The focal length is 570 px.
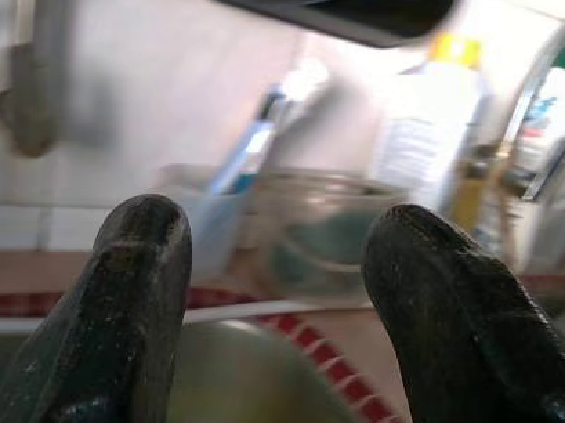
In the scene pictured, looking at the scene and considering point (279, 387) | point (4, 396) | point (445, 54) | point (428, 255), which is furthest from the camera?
point (445, 54)

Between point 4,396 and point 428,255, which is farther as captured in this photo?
point 428,255

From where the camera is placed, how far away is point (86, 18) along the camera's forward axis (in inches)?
14.49

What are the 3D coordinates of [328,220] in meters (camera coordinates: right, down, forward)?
(0.032, 0.006, 0.404)

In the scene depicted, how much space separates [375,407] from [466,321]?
0.985 feet

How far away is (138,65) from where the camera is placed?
39.9 cm

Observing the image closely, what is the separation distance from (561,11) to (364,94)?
252 millimetres

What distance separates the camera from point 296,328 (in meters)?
0.415

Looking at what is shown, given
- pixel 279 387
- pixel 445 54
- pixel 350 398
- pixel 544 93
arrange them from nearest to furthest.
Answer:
1. pixel 350 398
2. pixel 279 387
3. pixel 445 54
4. pixel 544 93

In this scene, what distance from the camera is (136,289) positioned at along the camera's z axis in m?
0.069

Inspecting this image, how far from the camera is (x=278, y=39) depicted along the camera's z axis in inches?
17.55

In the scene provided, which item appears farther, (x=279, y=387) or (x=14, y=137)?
(x=279, y=387)

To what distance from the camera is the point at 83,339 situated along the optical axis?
62mm

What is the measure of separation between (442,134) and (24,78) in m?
0.313

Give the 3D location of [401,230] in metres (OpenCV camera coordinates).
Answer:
(0.020, 0.003, 0.098)

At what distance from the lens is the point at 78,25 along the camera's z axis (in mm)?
367

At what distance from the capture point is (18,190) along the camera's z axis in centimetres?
39.3

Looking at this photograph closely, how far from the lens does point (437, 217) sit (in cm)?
9.9

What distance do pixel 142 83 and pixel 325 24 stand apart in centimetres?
15.5

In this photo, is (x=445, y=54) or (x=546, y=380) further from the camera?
(x=445, y=54)

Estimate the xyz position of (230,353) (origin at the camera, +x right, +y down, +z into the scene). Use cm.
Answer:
(-4.0, 10.4, 41.6)

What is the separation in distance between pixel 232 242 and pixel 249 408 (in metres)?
0.125

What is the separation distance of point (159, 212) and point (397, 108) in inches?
15.89
